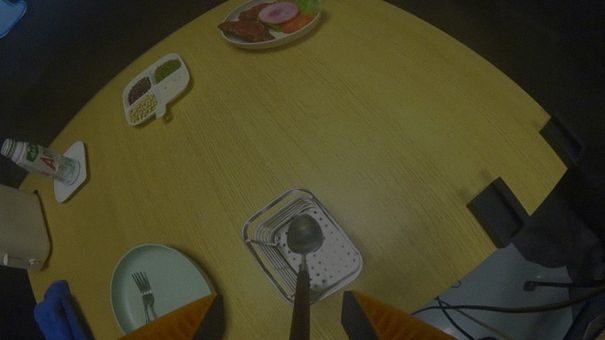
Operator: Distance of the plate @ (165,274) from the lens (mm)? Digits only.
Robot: 320
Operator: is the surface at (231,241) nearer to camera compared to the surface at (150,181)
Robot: Yes
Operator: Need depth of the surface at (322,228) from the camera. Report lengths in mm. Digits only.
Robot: 301
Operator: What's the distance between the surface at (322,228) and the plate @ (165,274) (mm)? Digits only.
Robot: 228
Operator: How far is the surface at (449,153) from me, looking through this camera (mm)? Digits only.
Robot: 322
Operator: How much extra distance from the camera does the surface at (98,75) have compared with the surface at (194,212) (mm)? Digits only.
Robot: 190
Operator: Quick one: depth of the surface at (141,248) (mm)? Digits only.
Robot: 324
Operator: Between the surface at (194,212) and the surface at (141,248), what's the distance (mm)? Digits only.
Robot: 99
